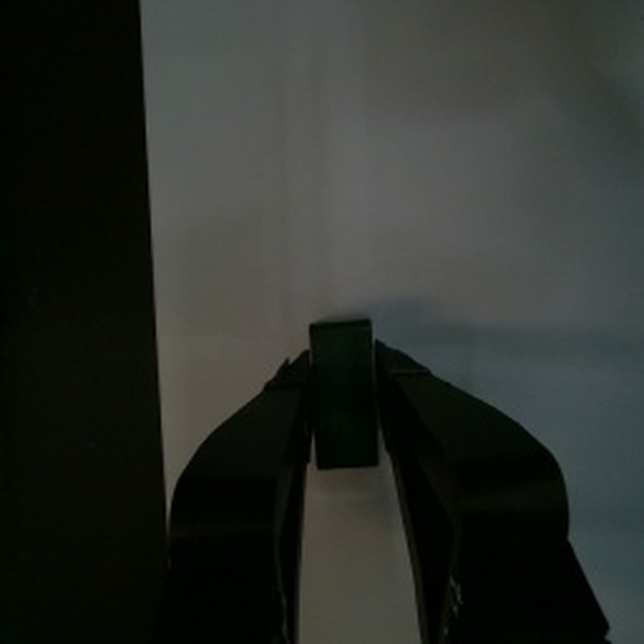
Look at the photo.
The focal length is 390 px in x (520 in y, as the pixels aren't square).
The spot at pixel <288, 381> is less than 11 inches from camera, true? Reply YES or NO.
YES
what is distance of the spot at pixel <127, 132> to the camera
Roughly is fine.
16 centimeters
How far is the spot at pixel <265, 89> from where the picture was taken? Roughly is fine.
15 centimeters
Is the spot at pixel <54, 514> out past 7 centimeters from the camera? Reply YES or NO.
YES
